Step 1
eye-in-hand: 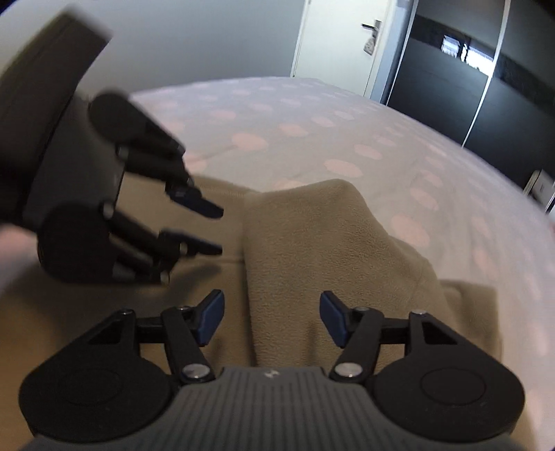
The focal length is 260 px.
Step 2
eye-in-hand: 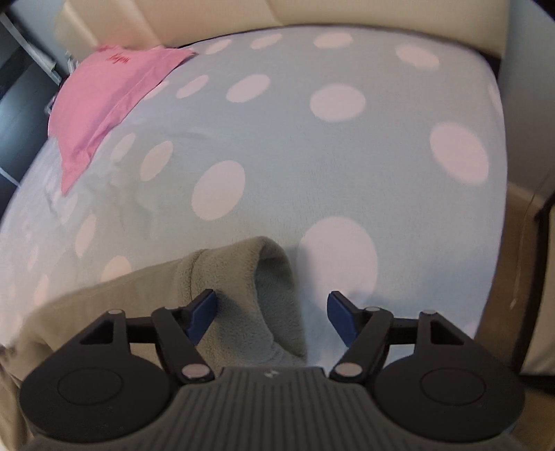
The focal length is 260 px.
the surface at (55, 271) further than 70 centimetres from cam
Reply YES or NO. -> NO
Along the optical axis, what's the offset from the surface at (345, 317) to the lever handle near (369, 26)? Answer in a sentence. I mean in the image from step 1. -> The distance from the camera to the lever handle near (369, 26) minus the distance to the surface at (345, 317) comes out to 142.0 centimetres.
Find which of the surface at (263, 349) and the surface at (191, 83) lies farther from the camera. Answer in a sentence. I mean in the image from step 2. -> Between the surface at (191, 83) and the surface at (263, 349), the one that lies farther from the camera is the surface at (191, 83).
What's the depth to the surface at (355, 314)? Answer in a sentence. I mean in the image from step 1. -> The surface at (355, 314) appears at a camera distance of 9.4 centimetres.
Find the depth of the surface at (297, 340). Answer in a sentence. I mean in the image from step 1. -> The camera sees the surface at (297, 340) at a depth of 15.6 centimetres.
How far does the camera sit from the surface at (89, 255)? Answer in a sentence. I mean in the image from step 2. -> The depth of the surface at (89, 255) is 31.2 centimetres.
